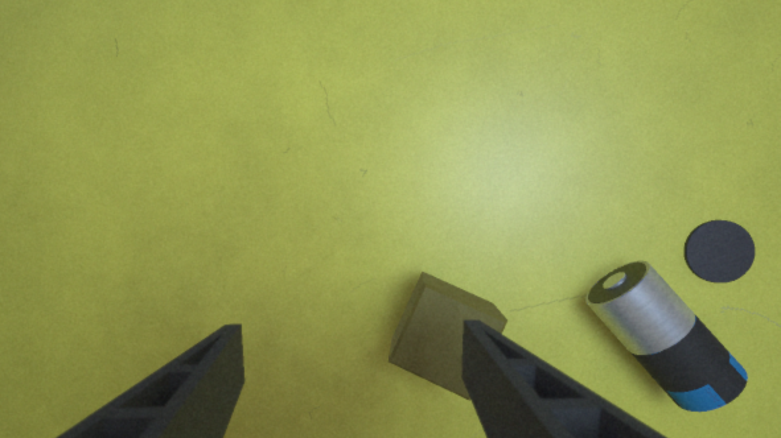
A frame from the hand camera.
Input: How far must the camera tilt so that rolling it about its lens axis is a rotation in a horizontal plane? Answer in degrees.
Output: 3 degrees
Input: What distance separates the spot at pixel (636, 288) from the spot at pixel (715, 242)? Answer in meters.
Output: 0.049 m
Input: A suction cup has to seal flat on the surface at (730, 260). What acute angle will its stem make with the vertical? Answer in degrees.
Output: 0 degrees
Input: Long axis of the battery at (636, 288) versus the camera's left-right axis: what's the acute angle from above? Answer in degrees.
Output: 49 degrees
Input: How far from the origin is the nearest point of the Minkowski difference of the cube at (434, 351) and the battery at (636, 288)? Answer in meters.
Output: 0.033 m
